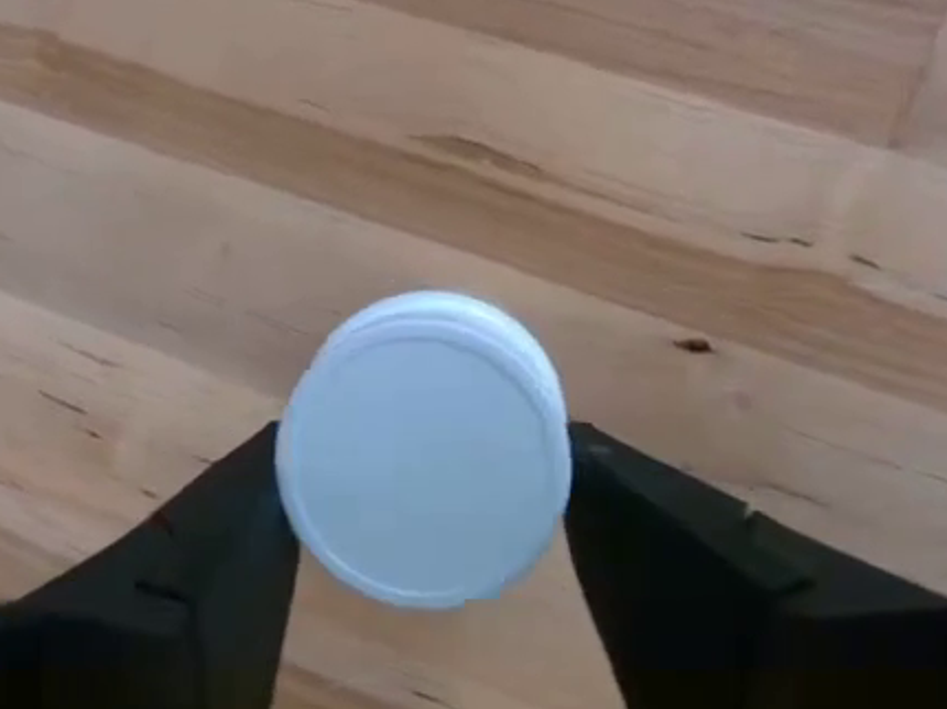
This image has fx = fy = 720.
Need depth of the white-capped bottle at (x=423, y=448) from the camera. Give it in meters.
0.081 m.
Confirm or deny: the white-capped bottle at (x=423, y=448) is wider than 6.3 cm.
No.
